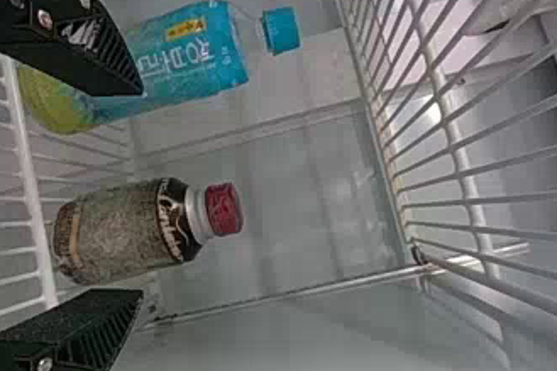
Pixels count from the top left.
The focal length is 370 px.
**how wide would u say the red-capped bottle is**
6.2cm

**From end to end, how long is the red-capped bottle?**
13.0cm

